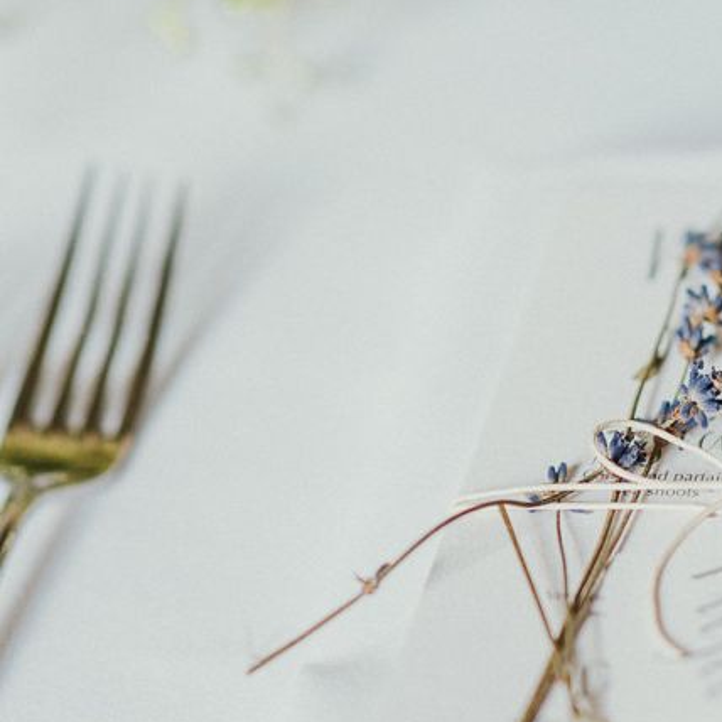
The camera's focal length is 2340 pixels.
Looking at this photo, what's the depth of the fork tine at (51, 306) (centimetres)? Approx. 46.8 cm.
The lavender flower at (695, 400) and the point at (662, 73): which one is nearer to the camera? The lavender flower at (695, 400).
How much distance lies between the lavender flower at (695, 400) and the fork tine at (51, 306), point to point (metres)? Approx. 0.147 m.
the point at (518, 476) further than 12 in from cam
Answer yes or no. Yes.
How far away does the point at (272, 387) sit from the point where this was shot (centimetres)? Approx. 46.5 cm.
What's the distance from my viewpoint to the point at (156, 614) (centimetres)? Approx. 41.7 cm.
